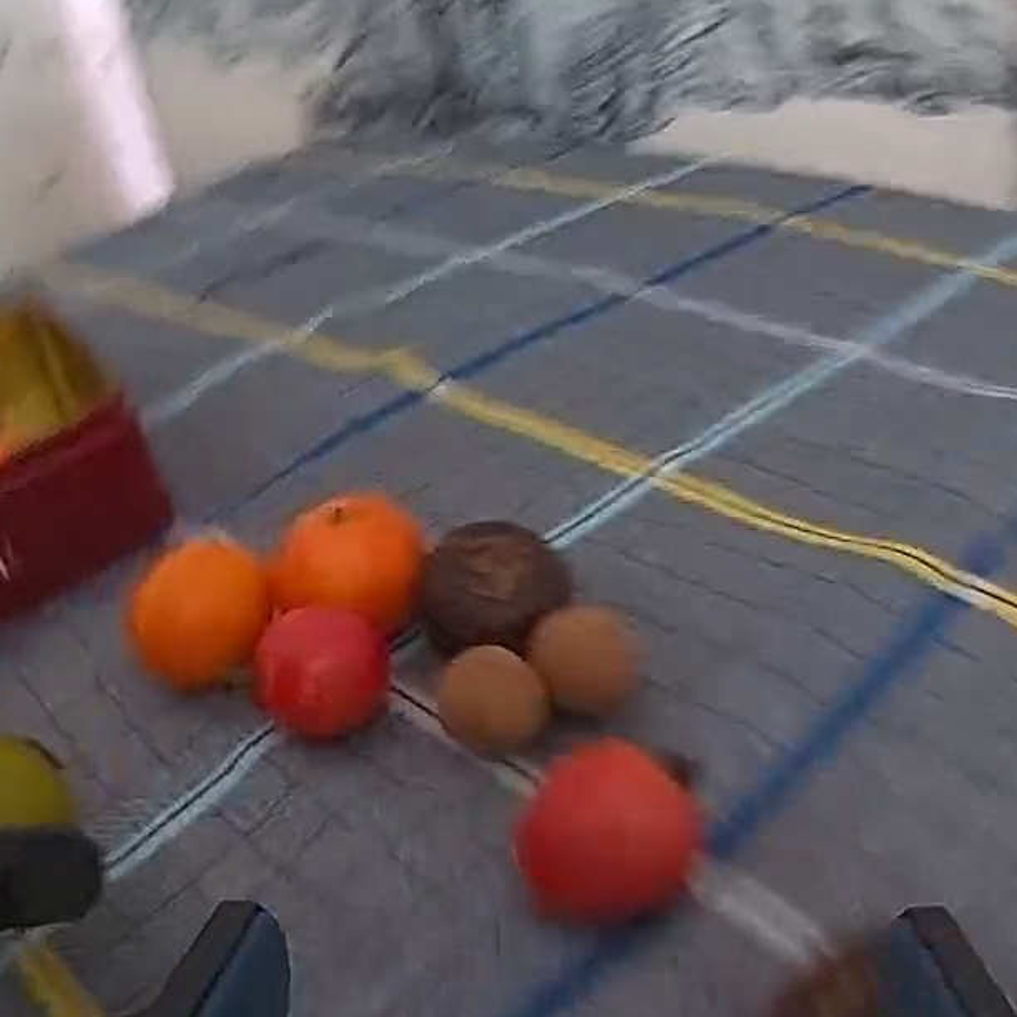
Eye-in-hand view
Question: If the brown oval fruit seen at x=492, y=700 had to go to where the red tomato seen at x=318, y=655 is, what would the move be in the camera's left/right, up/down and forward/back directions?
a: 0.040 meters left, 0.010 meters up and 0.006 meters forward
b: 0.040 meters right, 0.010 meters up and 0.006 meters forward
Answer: a: 0.040 meters left, 0.010 meters up and 0.006 meters forward

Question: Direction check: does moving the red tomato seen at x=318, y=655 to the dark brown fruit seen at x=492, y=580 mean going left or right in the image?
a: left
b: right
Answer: b: right

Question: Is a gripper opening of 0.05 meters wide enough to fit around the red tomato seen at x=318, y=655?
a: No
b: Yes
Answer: b: Yes

